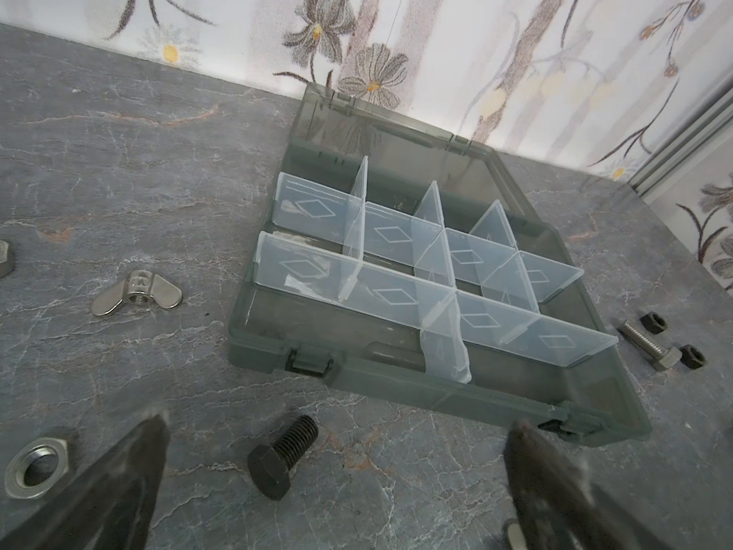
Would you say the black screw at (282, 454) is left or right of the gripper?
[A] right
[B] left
[B]
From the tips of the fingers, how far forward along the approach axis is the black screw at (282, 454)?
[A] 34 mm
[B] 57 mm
[B]
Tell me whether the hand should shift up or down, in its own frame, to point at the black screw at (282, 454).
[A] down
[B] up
[A]
